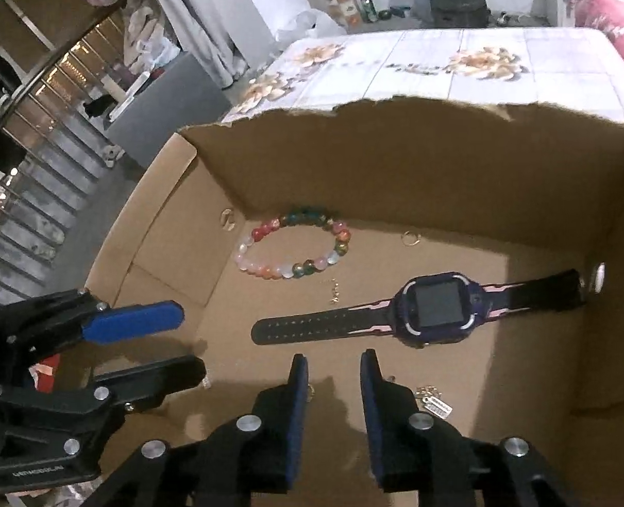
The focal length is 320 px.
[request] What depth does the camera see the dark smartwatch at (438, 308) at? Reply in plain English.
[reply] The depth of the dark smartwatch at (438, 308) is 17.4 centimetres.
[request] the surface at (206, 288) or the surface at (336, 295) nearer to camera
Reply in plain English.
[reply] For the surface at (206, 288) versus the surface at (336, 295), closer to the camera is the surface at (336, 295).
